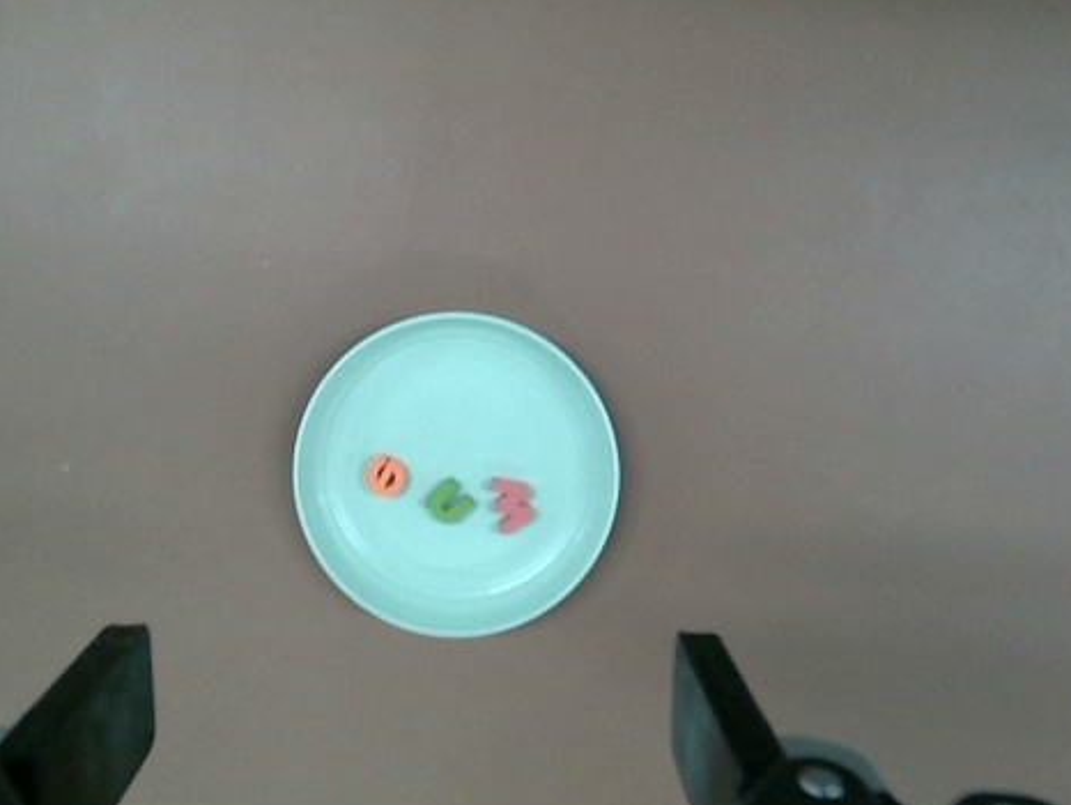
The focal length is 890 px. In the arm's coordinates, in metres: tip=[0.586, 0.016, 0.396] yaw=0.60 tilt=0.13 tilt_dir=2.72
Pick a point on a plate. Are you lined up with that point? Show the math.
Plate: pixel (469, 399)
Where the gripper would land: (497, 418)
Offset right in the picture: about -0.017 m
Offset up in the picture: about 0.012 m
Picture right, in the arm's axes = (cos(yaw), sin(yaw)) = (cos(0.60), sin(0.60)) = (0.825, 0.565)
Picture up, in the arm's axes = (-sin(yaw), cos(yaw)) = (-0.565, 0.825)
Move = offset right * picture right + offset up * picture up = -0.017 * (0.825, 0.565) + 0.012 * (-0.565, 0.825) = (-0.021, 0.000) m
Goal = tip + move = (0.586, 0.016) + (-0.021, 0.000) = (0.565, 0.016) m
Distance to move = sqrt((-0.021)^2 + 0.000^2) = 0.021 m
Lined up (within 0.02 m)? 0.021 >= 0.02, so no
